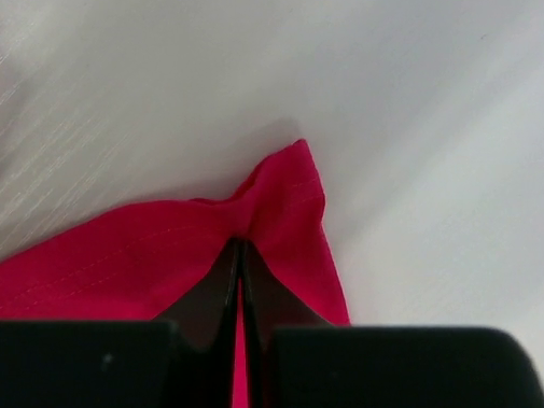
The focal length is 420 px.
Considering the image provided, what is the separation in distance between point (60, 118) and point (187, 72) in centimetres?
3.9

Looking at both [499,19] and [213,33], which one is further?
[499,19]

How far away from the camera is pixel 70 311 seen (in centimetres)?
13.7

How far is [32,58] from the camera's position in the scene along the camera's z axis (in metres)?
0.110

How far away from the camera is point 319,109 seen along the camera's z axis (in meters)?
0.138

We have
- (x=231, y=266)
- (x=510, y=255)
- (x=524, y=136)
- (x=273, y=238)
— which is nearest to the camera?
(x=231, y=266)

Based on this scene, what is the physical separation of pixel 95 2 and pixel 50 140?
41mm

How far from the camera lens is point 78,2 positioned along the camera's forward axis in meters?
0.109

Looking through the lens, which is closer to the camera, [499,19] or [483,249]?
[499,19]

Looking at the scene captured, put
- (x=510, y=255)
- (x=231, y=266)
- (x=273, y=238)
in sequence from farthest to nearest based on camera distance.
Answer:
(x=510, y=255), (x=273, y=238), (x=231, y=266)

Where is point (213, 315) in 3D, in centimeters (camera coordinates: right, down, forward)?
(-1.2, 2.3, 8.5)

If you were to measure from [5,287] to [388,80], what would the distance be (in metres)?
0.141

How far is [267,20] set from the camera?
12.4 cm

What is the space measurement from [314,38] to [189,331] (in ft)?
0.313

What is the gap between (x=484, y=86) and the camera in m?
0.152

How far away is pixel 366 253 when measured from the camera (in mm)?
164

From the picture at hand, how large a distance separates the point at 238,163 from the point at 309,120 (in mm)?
27

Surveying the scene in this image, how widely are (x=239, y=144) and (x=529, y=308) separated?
6.25 inches

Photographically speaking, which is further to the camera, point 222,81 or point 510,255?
point 510,255

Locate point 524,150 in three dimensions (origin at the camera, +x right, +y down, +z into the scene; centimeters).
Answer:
(9.6, -2.1, 16.7)

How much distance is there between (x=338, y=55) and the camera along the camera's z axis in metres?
0.134

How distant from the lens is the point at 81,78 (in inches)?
4.55

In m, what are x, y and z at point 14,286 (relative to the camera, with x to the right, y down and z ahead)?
(-0.083, 0.027, 0.130)
